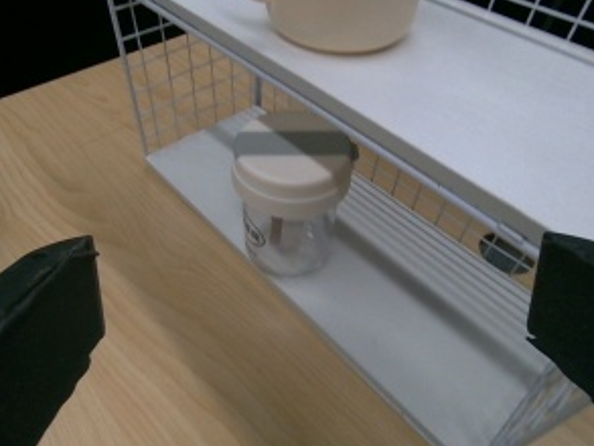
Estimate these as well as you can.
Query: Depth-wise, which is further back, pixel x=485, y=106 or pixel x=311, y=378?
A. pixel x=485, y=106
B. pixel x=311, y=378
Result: B
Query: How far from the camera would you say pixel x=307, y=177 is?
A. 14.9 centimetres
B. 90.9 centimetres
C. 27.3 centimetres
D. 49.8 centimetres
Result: C
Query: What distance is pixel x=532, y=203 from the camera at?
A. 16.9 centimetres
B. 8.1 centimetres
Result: A
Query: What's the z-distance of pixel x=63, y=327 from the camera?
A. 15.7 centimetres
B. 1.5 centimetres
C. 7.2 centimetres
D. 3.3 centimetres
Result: C
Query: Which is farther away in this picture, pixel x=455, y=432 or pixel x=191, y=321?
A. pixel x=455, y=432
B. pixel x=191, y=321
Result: B
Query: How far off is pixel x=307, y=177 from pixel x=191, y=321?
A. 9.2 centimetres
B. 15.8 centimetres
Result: B
